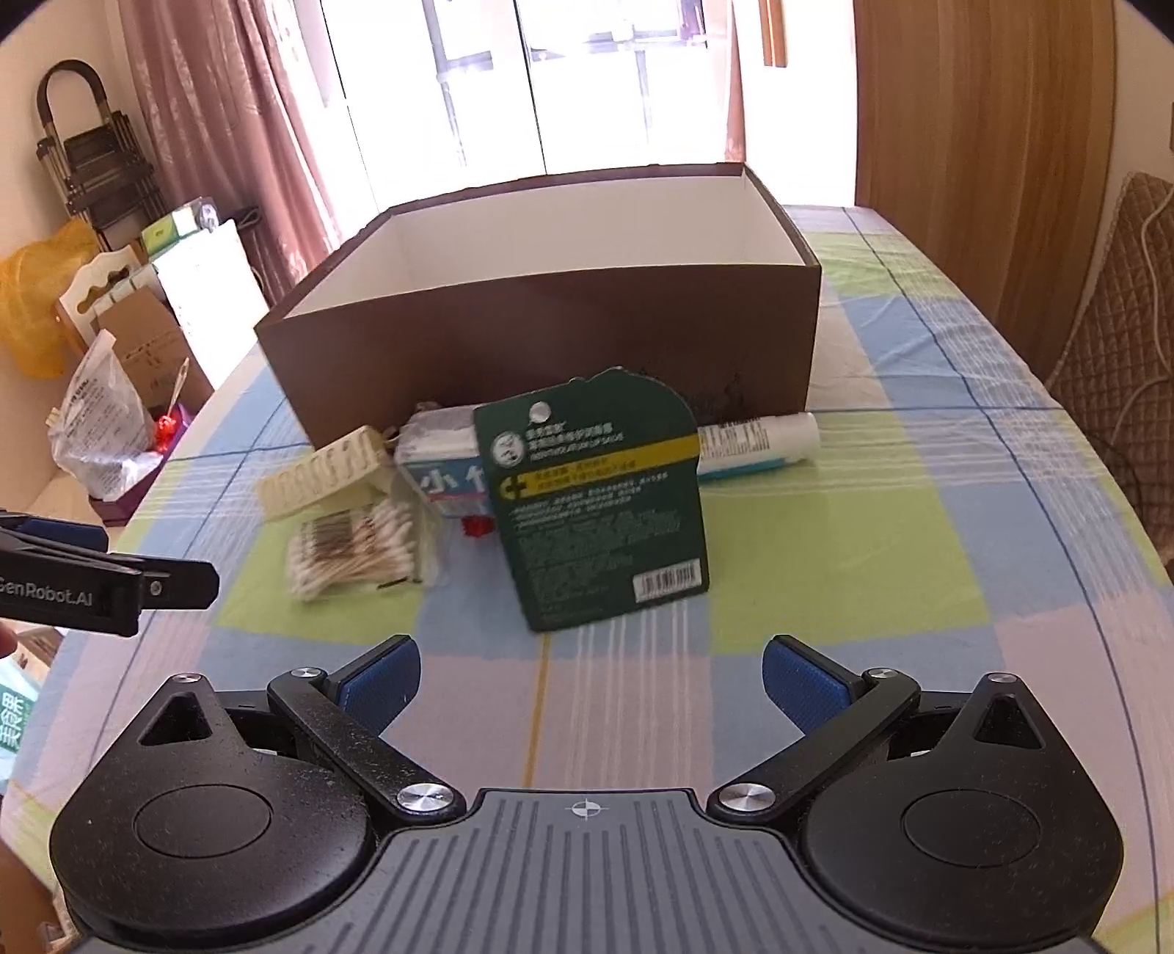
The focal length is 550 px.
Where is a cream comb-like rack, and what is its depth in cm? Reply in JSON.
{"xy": [320, 474], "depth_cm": 29.5}
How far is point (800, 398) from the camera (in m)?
0.298
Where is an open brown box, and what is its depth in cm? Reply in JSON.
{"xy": [558, 323], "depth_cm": 28.1}
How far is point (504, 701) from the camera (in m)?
0.233
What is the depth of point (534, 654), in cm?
24.8
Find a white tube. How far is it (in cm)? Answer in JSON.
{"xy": [756, 445], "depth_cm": 29.2}
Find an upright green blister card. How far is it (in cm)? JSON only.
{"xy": [599, 496], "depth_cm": 23.3}
